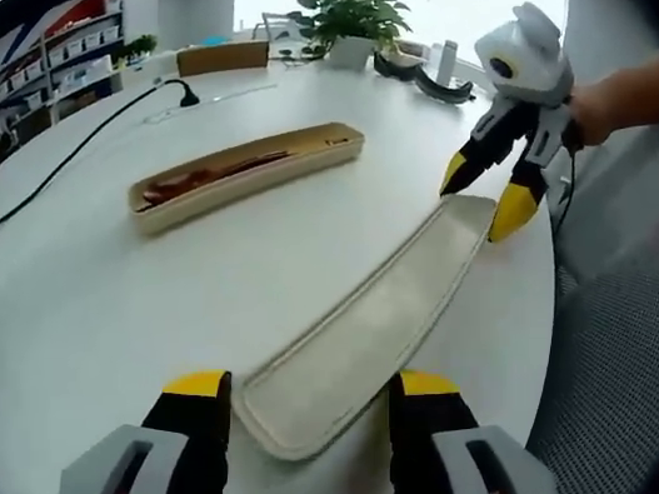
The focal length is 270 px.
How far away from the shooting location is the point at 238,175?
0.193m

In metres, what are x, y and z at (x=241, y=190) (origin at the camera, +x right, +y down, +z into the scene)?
(-0.071, -0.046, 0.205)

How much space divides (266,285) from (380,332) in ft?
0.238

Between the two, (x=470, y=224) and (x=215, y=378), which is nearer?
(x=215, y=378)

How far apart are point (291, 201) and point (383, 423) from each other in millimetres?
173

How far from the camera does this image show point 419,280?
0.156m

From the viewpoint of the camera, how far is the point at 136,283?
0.142 meters

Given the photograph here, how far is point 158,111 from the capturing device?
1.222ft

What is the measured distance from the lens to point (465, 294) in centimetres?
16.8

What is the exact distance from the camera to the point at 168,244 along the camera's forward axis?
0.168 m

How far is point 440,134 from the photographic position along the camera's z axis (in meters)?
0.389

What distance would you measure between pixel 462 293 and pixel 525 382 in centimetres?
8.2

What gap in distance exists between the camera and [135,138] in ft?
0.963

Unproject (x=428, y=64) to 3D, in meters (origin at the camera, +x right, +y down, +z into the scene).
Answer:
(0.443, -0.802, 0.904)

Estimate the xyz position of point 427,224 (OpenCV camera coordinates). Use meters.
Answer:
(0.077, -0.018, 0.198)

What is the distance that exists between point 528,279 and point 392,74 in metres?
0.831

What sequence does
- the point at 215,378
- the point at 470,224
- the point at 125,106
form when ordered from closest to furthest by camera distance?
the point at 215,378, the point at 470,224, the point at 125,106

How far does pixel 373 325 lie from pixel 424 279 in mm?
48

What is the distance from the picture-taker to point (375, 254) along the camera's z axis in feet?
0.607

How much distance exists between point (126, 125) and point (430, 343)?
0.538 m

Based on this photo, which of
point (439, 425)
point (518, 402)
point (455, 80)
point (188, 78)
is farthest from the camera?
point (455, 80)

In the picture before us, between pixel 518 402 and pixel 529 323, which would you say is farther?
pixel 529 323

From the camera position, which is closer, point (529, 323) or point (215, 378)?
point (215, 378)
